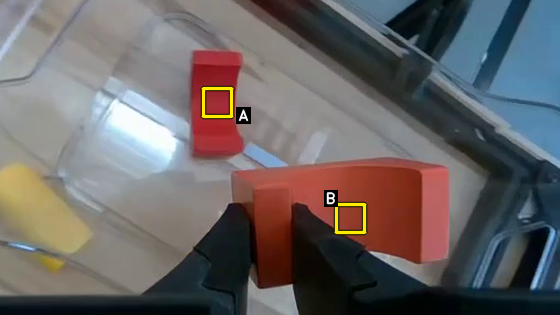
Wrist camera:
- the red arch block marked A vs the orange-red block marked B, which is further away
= red arch block
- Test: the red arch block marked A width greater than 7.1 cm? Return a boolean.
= false
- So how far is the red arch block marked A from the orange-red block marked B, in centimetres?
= 13.5
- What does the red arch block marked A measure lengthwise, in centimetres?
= 6.6
